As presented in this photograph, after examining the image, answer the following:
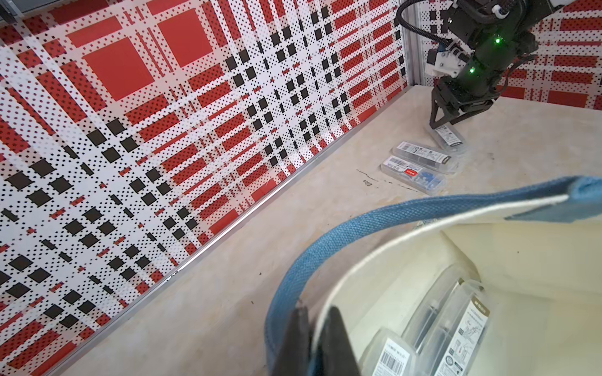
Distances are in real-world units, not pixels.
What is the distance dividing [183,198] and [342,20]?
1.778 ft

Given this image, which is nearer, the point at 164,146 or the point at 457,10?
the point at 457,10

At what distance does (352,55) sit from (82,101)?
1.938 feet

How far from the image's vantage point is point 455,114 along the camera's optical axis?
49.9 centimetres

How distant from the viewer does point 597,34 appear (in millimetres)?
485

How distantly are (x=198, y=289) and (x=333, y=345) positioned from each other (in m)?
0.529

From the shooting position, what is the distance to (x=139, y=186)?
0.539 m

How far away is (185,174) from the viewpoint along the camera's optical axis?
1.911ft

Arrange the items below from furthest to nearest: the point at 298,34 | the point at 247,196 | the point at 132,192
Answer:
the point at 247,196 → the point at 298,34 → the point at 132,192

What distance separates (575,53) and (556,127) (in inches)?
6.45

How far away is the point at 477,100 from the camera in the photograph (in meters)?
0.483

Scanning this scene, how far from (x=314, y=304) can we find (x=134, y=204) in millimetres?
379

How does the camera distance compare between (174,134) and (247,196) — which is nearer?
(174,134)

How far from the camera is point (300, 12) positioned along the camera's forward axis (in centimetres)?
58.9

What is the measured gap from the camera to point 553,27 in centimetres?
52.9

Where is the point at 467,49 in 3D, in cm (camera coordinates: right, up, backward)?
(33.6, 26.2, -52.7)

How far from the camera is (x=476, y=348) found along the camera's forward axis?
0.281m

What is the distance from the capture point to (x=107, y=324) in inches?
22.71

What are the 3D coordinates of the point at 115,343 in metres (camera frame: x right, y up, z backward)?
(-0.326, -0.254, -0.527)

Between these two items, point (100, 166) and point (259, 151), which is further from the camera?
point (259, 151)

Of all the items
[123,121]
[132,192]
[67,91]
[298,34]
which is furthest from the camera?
[298,34]

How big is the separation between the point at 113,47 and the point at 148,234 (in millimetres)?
328

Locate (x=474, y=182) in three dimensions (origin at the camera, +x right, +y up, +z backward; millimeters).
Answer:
(312, 10, -487)
